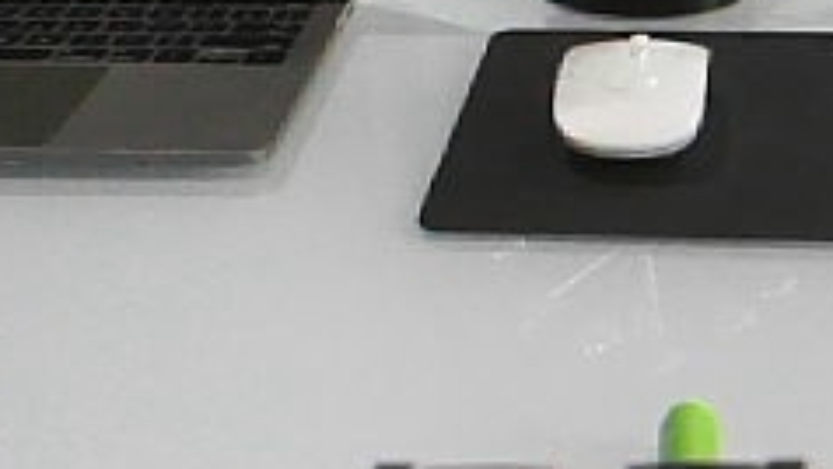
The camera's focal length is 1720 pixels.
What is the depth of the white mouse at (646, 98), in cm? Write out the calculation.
Physical span ≈ 5.7 cm
Edges: (554, 98), (705, 98)
Span in pixels = 705 − 554 = 151 px
Depth = focal length × physical span ÷ span in pixels = 1720 × 5.7 ÷ 151 = 64.9 cm
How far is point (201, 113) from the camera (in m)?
0.68
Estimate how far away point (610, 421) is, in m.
0.49
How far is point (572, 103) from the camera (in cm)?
64.6
